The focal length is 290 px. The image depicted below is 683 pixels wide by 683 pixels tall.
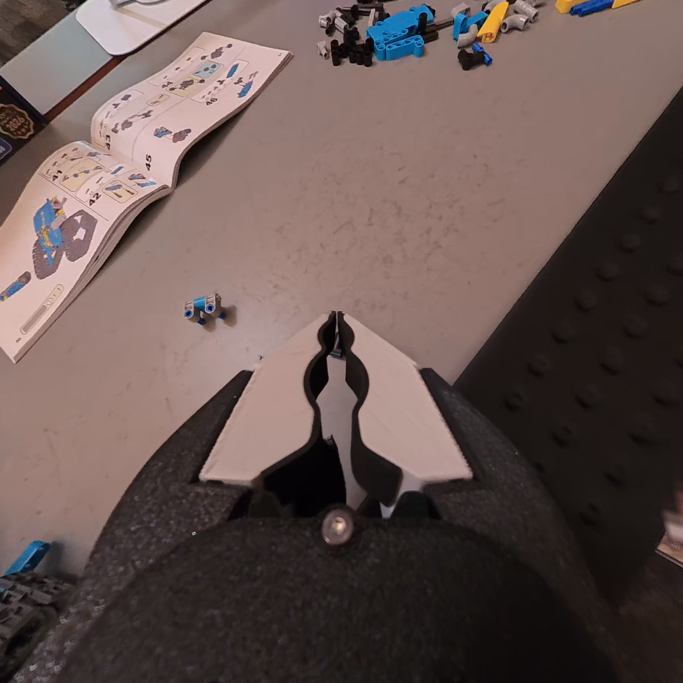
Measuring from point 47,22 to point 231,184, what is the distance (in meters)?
3.21

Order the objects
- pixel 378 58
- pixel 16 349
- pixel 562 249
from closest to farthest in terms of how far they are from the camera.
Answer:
pixel 562 249, pixel 16 349, pixel 378 58

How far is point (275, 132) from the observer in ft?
0.84

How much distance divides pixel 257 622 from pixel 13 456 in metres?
0.27

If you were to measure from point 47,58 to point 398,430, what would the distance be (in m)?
0.61

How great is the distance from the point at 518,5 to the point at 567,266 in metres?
0.26

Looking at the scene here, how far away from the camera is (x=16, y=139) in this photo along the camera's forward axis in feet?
1.00

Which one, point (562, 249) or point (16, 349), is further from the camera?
point (16, 349)

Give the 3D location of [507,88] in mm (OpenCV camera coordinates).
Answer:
(131, -199, 226)

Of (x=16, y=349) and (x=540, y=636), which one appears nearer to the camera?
(x=540, y=636)

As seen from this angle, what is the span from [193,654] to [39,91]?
0.57 metres

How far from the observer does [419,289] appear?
0.615 ft

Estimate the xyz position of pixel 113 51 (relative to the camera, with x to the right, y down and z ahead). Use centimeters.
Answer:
(-26.7, -34.0, 33.6)

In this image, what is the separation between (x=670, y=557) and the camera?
0.11 meters

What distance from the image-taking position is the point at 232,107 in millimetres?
265

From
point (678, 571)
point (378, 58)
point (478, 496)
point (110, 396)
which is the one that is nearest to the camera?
point (478, 496)

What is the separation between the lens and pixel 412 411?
80mm

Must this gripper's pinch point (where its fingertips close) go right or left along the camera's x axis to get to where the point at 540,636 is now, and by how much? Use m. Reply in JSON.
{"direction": "right", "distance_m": 0.028}

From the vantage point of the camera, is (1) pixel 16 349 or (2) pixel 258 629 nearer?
(2) pixel 258 629

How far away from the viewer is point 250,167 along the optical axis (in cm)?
24.7

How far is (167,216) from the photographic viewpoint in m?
0.25

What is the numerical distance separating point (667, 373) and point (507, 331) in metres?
0.07

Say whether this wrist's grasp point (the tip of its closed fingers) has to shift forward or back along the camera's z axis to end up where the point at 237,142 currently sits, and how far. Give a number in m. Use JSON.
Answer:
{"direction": "forward", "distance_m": 0.107}

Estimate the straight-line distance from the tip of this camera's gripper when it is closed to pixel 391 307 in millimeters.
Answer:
48

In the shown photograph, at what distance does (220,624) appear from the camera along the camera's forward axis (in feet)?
0.13

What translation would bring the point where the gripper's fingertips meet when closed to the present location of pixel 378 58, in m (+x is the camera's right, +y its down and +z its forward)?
(0.033, -0.243, 0.108)

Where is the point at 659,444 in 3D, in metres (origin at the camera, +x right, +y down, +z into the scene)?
(0.138, 0.045, 0.124)
